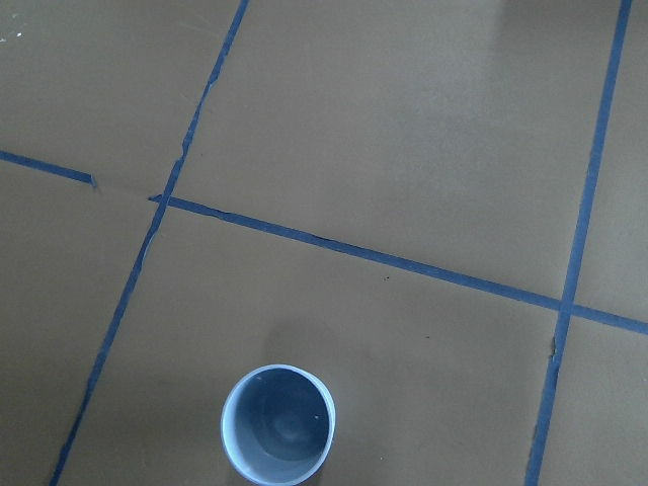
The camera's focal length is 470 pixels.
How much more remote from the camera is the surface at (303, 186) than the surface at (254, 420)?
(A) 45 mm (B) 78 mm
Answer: B
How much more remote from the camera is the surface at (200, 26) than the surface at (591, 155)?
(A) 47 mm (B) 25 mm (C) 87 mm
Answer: C
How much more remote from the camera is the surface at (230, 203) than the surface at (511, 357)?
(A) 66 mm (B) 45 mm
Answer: A
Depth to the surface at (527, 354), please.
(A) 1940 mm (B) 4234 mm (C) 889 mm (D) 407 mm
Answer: D
